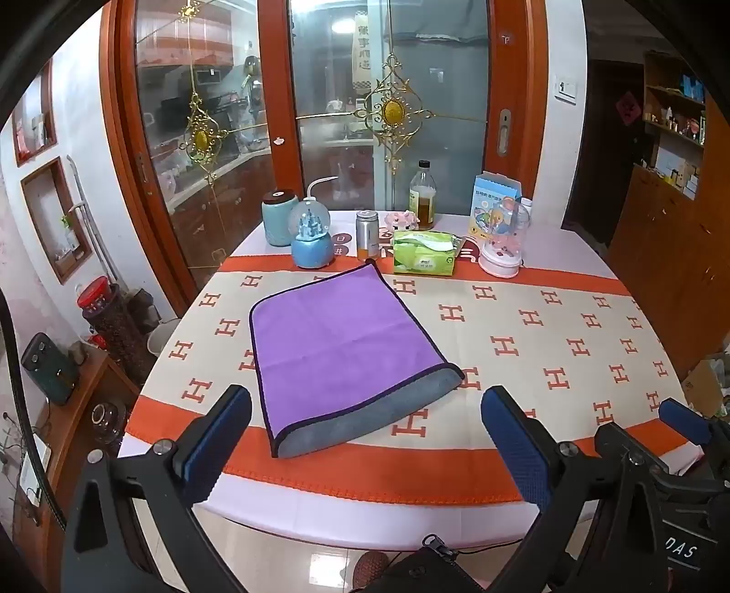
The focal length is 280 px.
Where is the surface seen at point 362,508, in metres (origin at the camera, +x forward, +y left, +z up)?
(0.277, 0.000, -0.241)

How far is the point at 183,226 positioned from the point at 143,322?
67.8 cm

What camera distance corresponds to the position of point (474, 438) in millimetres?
337

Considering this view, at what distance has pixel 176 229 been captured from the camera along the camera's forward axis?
1079 mm

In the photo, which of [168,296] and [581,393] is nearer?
[581,393]

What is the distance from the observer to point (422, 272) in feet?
1.979

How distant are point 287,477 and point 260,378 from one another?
0.548ft

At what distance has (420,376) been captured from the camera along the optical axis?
0.390 m

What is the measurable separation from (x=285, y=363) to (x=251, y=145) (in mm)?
812

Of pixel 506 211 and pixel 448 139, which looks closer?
pixel 506 211

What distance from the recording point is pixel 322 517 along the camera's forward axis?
26.8 cm

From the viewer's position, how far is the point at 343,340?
1.560 feet

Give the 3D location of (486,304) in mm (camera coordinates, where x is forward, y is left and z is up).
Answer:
(538, -252, 10)

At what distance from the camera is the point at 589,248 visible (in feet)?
2.389

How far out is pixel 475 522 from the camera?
0.250m

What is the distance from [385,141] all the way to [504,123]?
0.395 meters

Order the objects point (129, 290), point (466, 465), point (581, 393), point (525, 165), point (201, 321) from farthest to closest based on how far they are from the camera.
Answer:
point (129, 290) > point (525, 165) > point (201, 321) > point (581, 393) > point (466, 465)

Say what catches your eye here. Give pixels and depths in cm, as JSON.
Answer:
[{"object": "purple towel", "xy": [338, 347], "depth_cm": 46.4}, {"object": "table", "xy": [525, 329], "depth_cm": 48.2}]
